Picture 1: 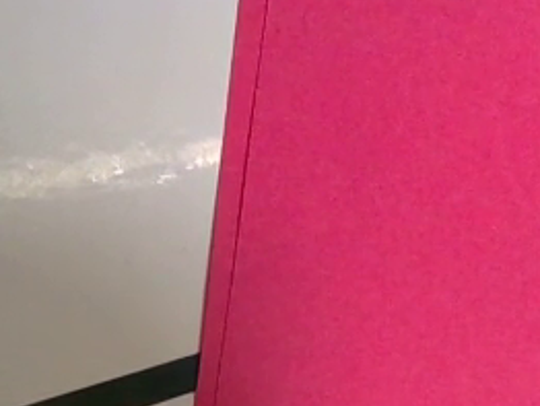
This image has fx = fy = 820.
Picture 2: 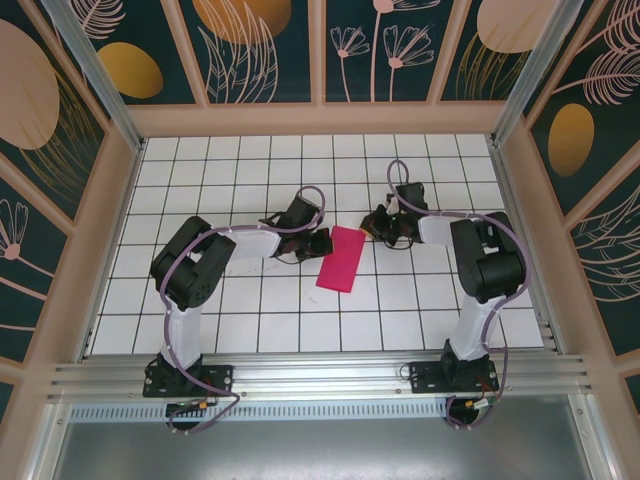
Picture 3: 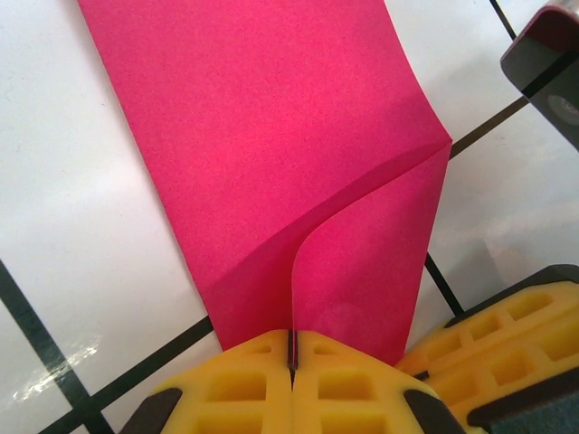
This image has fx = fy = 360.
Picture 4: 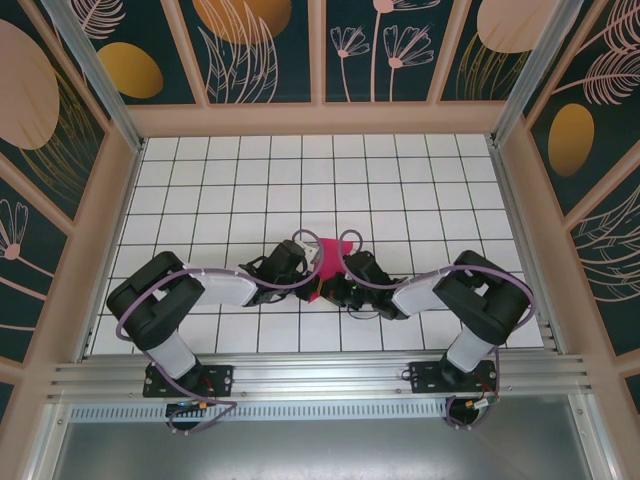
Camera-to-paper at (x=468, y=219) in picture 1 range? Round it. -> The depth is 11 cm.
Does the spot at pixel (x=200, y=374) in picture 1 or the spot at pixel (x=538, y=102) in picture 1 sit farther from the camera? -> The spot at pixel (x=538, y=102) in picture 1 is the more distant one.
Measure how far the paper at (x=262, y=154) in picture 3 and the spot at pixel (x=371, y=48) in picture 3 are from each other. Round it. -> approx 6 cm
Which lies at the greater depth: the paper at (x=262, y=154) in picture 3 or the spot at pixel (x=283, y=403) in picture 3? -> The paper at (x=262, y=154) in picture 3 lies farther out.
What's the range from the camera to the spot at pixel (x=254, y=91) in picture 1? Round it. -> That's 9 cm.
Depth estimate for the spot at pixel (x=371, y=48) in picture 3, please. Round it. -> Somewhere near 12 cm.
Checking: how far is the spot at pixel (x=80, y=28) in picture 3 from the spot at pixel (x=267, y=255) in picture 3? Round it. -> Close to 8 cm.
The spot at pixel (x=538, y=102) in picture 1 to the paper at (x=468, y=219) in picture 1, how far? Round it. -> About 2 cm.
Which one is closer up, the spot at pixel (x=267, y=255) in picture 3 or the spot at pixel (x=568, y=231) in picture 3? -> Closer: the spot at pixel (x=267, y=255) in picture 3
